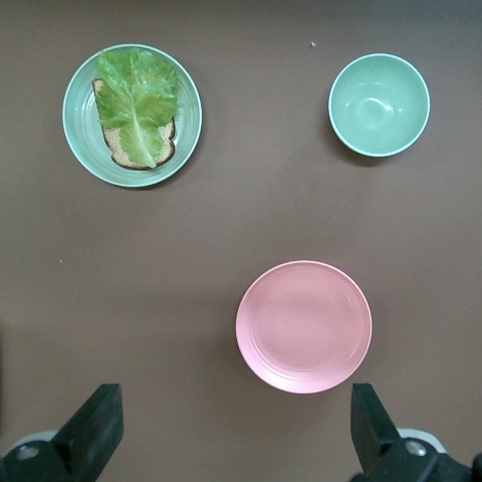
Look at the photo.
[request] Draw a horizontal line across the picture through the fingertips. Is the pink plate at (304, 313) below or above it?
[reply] Above
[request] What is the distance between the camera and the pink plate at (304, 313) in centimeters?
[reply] 58.9 centimeters
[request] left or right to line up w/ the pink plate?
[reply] Right
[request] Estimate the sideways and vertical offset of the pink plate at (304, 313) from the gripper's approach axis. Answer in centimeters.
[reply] Right by 7.4 centimeters / down by 7.8 centimeters
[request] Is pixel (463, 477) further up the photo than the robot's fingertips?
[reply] No
